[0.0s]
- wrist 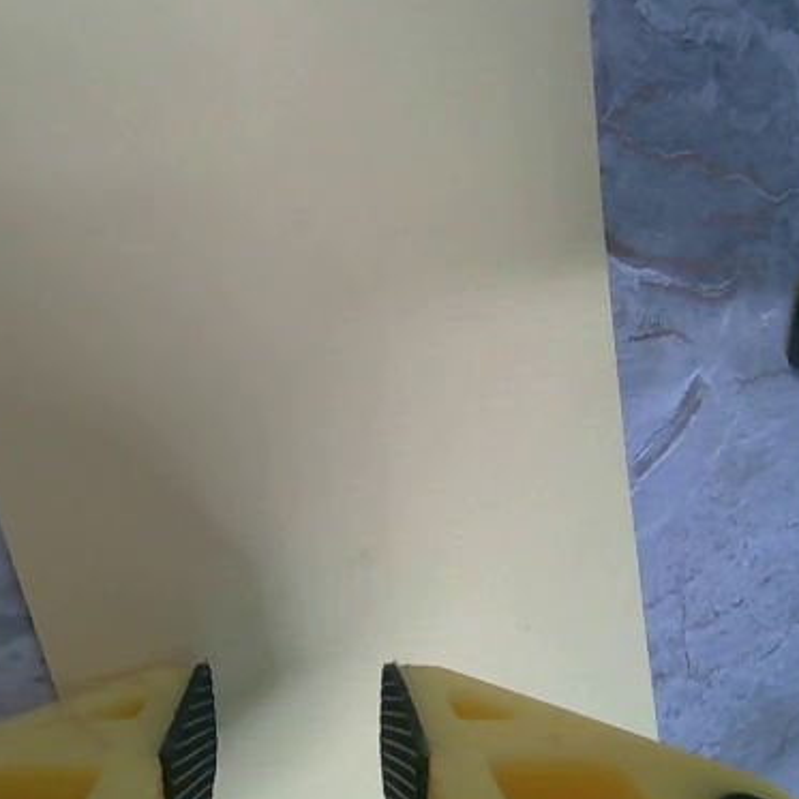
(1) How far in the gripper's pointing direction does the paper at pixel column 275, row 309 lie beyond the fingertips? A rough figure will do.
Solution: Around 2 cm to go.
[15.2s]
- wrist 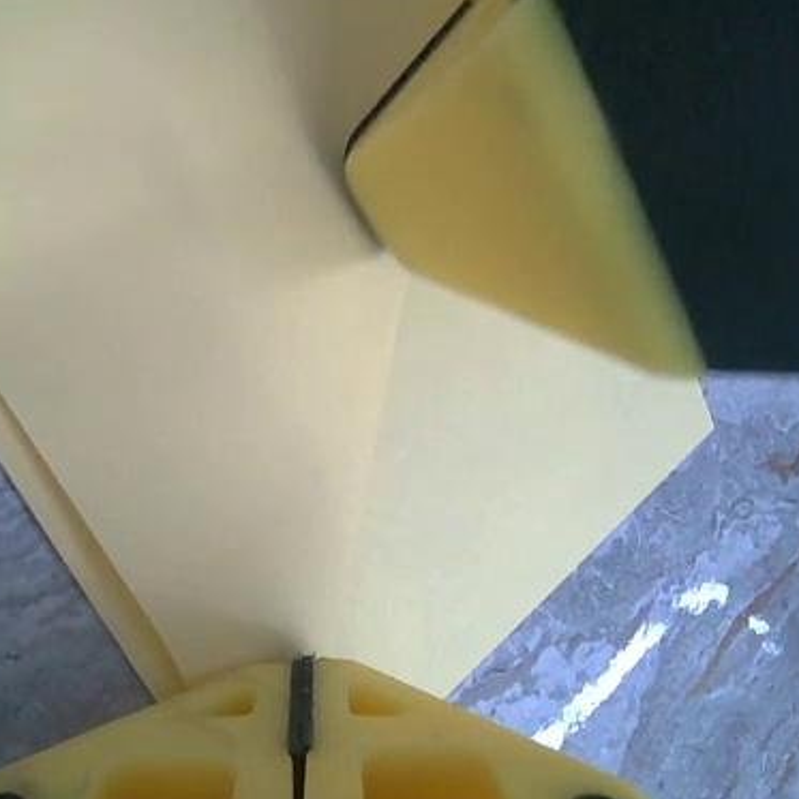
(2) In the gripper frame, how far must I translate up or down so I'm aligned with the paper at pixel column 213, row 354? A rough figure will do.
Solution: 4 cm up relative to the gripper axis.
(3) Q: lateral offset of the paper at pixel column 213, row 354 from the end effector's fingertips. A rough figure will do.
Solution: It's 1 cm left.
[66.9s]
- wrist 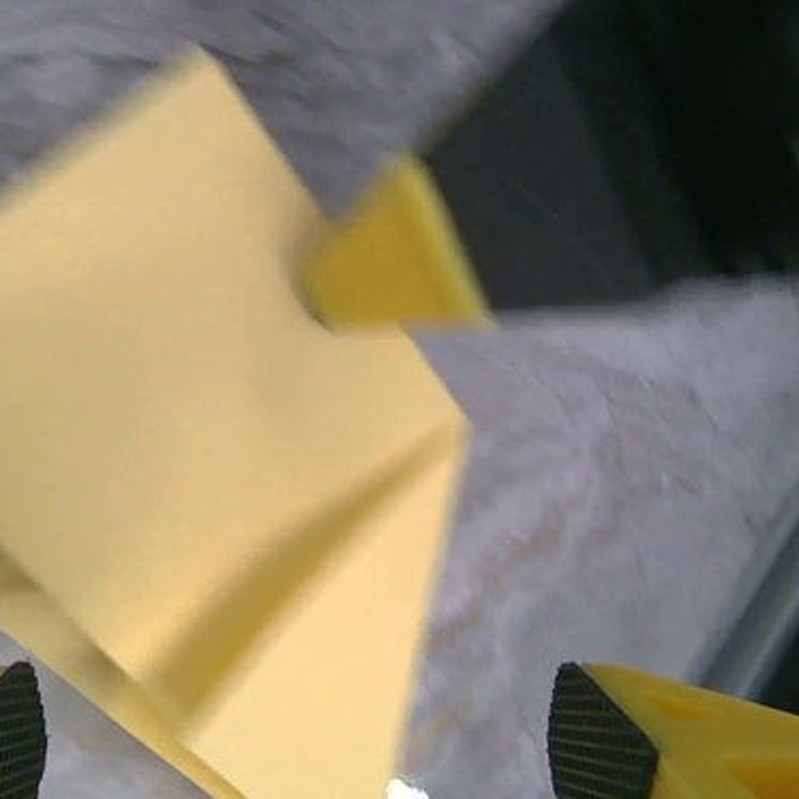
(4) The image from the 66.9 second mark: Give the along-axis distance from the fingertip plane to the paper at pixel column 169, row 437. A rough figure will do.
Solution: Around 8 cm forward.
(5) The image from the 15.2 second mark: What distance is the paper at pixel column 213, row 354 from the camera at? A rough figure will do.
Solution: I'd estimate 9 cm.
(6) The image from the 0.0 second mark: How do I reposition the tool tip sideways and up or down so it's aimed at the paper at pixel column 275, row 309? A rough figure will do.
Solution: Needs 0 cm left and 4 cm up to point at the paper at pixel column 275, row 309.
